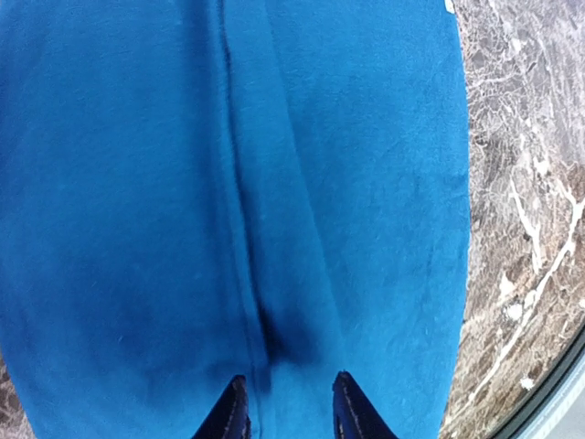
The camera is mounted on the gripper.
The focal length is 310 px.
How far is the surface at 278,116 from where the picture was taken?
about 107 mm
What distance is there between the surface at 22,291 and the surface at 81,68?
about 87 mm
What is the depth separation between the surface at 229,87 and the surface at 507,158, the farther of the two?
about 39 mm
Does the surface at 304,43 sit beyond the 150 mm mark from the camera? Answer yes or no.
no
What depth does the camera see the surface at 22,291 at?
about 89 mm
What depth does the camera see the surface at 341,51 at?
about 110 mm
